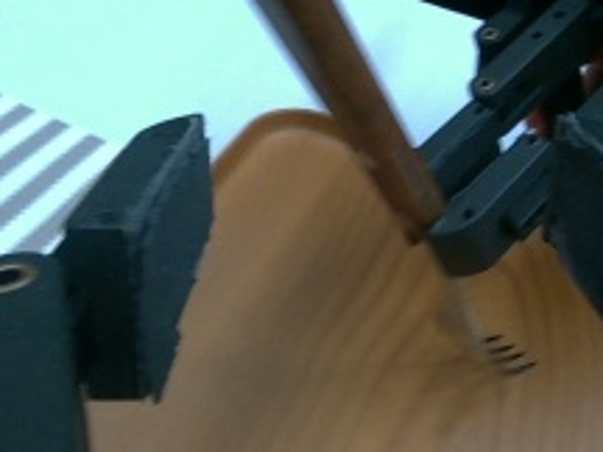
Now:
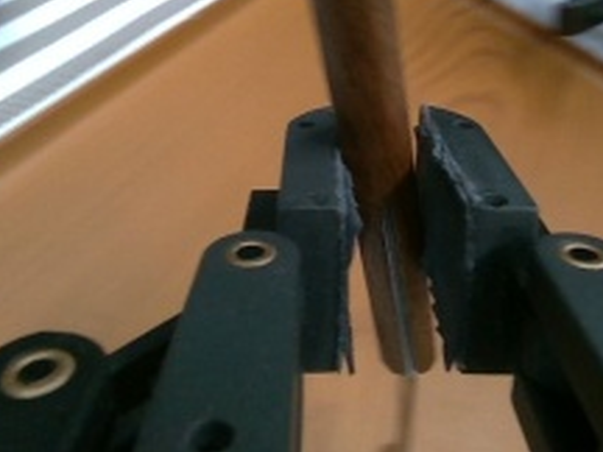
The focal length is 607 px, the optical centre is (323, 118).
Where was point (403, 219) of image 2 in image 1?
moved
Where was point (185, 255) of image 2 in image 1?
out of view
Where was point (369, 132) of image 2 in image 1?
moved
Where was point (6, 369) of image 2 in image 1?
on the gripper
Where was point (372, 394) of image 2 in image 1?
out of view
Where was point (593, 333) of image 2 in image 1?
on the gripper
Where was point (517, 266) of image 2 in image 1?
on the gripper
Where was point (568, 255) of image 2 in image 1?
on the gripper
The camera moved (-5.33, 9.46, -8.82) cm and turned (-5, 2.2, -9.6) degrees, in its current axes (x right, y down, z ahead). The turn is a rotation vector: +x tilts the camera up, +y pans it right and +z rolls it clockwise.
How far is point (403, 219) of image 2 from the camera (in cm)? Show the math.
Match in image 1: it moved, so can't triangulate
Estimated depth ≈ 9.6 cm
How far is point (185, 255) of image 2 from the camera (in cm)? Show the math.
Match in image 1: out of view, so can't triangulate
Estimated depth ≈ 21.3 cm
